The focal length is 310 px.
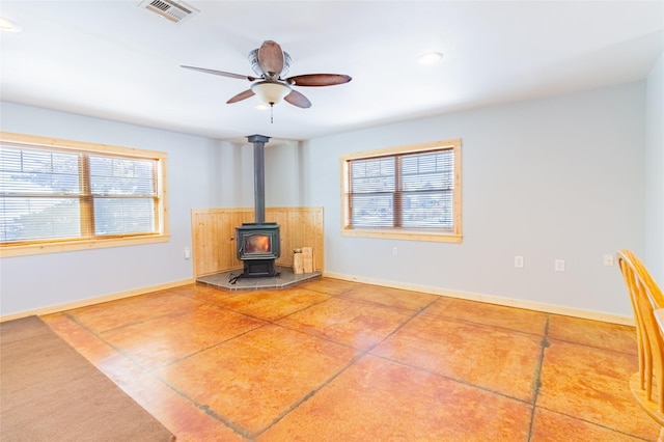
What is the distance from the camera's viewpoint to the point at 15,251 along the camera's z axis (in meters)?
3.53

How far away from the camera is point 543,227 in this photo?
3.55 m

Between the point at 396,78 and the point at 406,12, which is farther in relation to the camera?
the point at 396,78

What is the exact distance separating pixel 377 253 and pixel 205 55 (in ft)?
11.5

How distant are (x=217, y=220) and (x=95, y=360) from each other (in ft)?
10.7

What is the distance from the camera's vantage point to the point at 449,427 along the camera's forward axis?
5.70ft

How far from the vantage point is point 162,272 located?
190 inches

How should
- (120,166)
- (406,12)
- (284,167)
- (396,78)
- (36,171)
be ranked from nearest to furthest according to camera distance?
(406,12) → (396,78) → (36,171) → (120,166) → (284,167)

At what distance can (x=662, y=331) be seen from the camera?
0.96 metres

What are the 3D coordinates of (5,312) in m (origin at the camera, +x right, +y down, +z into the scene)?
(-3.69, 1.04, 3.48)

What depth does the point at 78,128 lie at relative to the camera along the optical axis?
400 cm

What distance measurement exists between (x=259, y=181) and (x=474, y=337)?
3964mm

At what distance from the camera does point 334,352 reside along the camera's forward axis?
105 inches

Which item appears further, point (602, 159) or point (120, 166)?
point (120, 166)

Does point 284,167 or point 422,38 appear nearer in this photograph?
point 422,38

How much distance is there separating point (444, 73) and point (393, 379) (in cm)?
265

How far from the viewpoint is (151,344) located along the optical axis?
283 centimetres

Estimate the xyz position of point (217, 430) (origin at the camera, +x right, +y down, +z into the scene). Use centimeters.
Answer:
(-65, 118, 174)

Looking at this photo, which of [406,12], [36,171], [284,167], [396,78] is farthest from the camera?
[284,167]

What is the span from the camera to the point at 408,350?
8.79ft

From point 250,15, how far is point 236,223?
14.6ft

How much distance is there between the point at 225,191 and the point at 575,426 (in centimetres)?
551

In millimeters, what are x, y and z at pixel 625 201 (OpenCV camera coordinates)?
(2977, -195, 3127)
